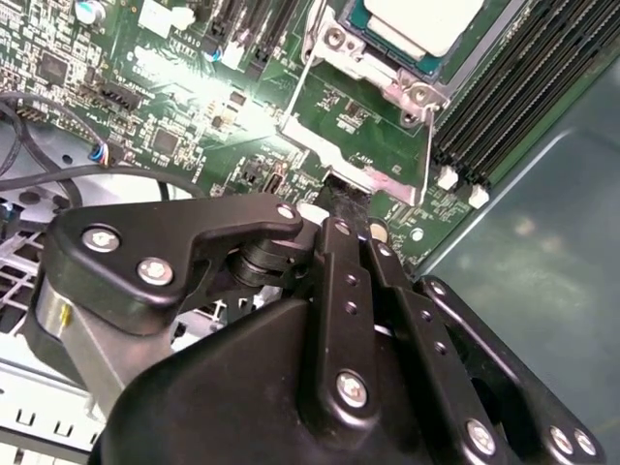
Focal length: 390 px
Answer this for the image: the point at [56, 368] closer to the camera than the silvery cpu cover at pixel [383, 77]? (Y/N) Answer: Y.
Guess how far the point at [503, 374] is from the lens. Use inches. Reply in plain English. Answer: Relative to the camera, the point at [503, 374] sits at a depth of 3.8 in.
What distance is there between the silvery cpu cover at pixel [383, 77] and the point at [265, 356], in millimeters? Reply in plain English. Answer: The Euclidean distance from the silvery cpu cover at pixel [383, 77] to the point at [265, 356] measures 144 mm.
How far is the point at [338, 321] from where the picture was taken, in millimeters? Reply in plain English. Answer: Measured from the camera, the point at [338, 321] is 77 mm away.
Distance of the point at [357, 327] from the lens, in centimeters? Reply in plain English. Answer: From where the picture was taken, the point at [357, 327] is about 7.8 cm away.
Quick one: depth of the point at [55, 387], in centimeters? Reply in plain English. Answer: The point at [55, 387] appears at a camera distance of 18.1 cm.
